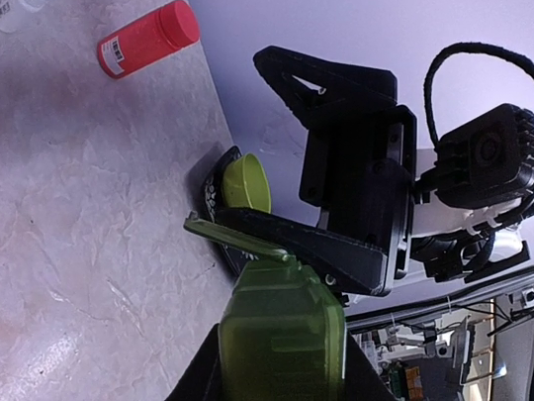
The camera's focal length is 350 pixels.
> For someone facing the lens head-on, which arm, right or left, could reach the small white bottle at (25,0) without crossing their body?
right
> If the red-orange bottle at (149,37) were pulled directly toward the small white bottle at (25,0), would it move to the left or right in the image?
left
> Panning which way, left or right, would carry the red-orange bottle at (149,37) out of view before it ever reaches the centre?
right
